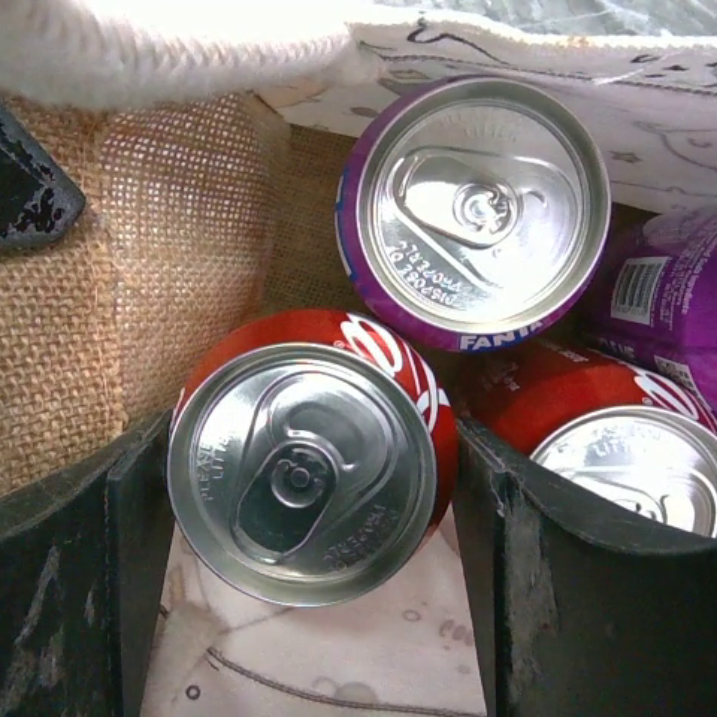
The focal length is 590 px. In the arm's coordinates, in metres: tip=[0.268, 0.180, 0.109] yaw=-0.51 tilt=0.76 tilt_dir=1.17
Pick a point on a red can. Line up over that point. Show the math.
Red can: pixel (302, 463)
Spot straight below the gripper: (330, 420)
Error right in the picture ~ -0.002 m
Error up in the picture ~ 0.000 m
Picture right, in the arm's axes = (cos(yaw), sin(yaw)) = (cos(-0.51), sin(-0.51)) = (0.873, -0.488)
Picture up, in the arm's axes = (-sin(yaw), cos(yaw)) = (0.488, 0.873)
Move = error right * picture right + error up * picture up = -0.002 * (0.873, -0.488) + 0.000 * (0.488, 0.873) = (-0.002, 0.001) m
New position = tip + move = (0.268, 0.180) + (-0.002, 0.001) = (0.266, 0.181) m
Distance to move = sqrt((-0.002)**2 + 0.001**2) = 0.002 m
Lined up before moving (within 0.02 m)? 0.002 < 0.02, so yes
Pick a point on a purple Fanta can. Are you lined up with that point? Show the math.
Purple Fanta can: pixel (474, 202)
Spot straight below the gripper: (330, 420)
Error right in the picture ~ 0.032 m
Error up in the picture ~ 0.052 m
Picture right, in the arm's axes = (cos(yaw), sin(yaw)) = (cos(-0.51), sin(-0.51)) = (0.873, -0.488)
Picture up, in the arm's axes = (-sin(yaw), cos(yaw)) = (0.488, 0.873)
Move = error right * picture right + error up * picture up = 0.032 * (0.873, -0.488) + 0.052 * (0.488, 0.873) = (0.053, 0.030) m
New position = tip + move = (0.268, 0.180) + (0.053, 0.030) = (0.321, 0.210) m
Distance to move = sqrt(0.053**2 + 0.030**2) = 0.061 m
Lined up (within 0.02 m)? 0.061 >= 0.02, so no
